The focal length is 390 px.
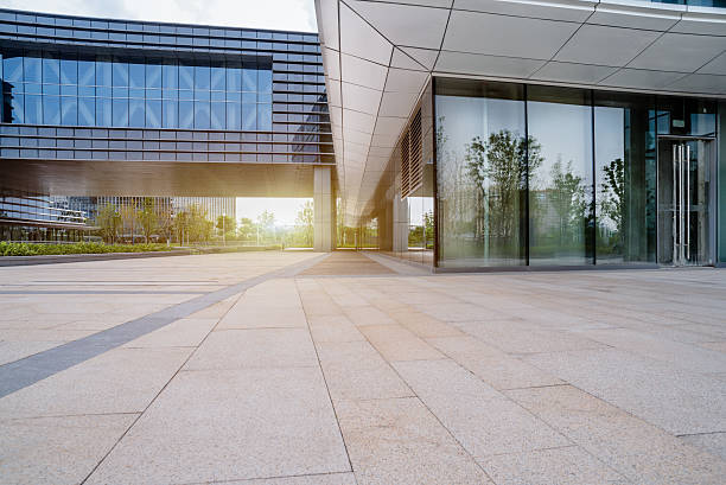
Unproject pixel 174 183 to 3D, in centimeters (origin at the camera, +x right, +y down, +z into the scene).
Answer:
(-1975, -623, 4109)

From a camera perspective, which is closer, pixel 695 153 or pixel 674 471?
pixel 674 471

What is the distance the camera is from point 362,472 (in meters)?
1.74

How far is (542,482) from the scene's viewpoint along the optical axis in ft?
5.44

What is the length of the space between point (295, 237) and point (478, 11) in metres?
59.7

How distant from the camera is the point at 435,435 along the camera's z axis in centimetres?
207

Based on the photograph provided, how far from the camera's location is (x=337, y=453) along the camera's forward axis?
6.26ft

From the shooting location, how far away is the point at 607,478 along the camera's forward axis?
1677 mm

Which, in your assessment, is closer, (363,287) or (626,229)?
(363,287)

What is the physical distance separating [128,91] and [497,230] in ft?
105

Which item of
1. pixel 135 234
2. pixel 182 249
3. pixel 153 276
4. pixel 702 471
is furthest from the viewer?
pixel 135 234

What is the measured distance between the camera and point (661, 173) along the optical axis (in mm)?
14219

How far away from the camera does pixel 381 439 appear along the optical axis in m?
2.04

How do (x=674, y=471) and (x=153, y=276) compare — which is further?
(x=153, y=276)

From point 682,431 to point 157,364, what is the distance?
364 cm

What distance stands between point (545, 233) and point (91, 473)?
13.0 metres

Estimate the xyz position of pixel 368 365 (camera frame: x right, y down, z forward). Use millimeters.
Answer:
(44, 1024, 3248)

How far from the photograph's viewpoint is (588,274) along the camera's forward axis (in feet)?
37.6

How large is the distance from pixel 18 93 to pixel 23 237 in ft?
94.1

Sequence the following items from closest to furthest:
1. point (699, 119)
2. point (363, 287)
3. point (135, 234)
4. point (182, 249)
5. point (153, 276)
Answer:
point (363, 287)
point (153, 276)
point (699, 119)
point (182, 249)
point (135, 234)

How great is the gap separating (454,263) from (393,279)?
2.68m

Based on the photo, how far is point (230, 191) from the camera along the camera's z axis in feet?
156

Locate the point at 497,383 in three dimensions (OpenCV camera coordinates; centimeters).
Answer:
(97, 102, 283)
